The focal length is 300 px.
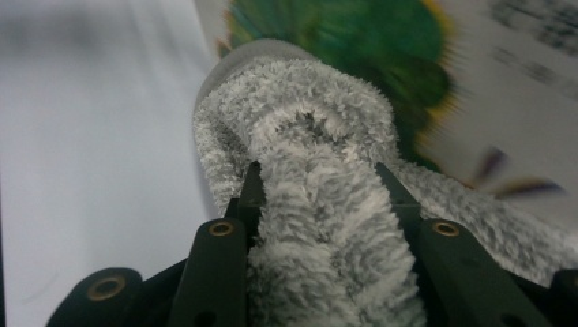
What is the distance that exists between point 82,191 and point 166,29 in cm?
13.7

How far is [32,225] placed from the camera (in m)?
0.17

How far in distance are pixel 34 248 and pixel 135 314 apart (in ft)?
0.53

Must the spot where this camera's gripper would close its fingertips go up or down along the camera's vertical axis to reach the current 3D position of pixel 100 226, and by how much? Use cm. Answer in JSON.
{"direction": "down", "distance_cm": 3.0}

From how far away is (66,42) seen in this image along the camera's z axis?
0.23m

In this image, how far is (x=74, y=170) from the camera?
0.598ft

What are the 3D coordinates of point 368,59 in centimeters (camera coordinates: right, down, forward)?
(2.4, -3.1, 8.8)

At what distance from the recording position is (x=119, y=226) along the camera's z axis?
0.17 metres

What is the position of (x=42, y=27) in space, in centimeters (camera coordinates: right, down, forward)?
(-20.0, -11.0, 24.0)

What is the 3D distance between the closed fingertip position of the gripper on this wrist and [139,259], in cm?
10.9

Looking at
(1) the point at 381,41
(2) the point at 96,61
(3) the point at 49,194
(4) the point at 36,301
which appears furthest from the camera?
(2) the point at 96,61

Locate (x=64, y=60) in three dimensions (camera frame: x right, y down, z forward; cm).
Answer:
(-16.9, -7.8, 22.3)

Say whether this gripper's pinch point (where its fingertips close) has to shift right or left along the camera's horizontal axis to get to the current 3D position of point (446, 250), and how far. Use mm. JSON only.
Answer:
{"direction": "right", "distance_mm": 22}

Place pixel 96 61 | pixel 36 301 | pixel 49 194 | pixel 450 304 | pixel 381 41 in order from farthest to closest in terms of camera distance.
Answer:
pixel 96 61, pixel 49 194, pixel 36 301, pixel 381 41, pixel 450 304

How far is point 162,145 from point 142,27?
0.11m

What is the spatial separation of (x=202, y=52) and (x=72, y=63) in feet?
0.32

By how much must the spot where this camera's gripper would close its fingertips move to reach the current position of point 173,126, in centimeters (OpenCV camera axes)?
(-8.3, -3.1, 8.0)

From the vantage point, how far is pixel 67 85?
212 millimetres

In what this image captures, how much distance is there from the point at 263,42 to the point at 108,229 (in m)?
0.13

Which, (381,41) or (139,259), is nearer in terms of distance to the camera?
(381,41)

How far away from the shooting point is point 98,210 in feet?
0.56

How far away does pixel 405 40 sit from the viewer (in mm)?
82

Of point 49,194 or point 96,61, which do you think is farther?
point 96,61

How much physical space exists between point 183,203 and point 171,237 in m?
0.02

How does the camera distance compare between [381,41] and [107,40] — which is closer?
[381,41]

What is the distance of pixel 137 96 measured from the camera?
0.20 meters

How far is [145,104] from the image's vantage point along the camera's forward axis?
0.20 meters
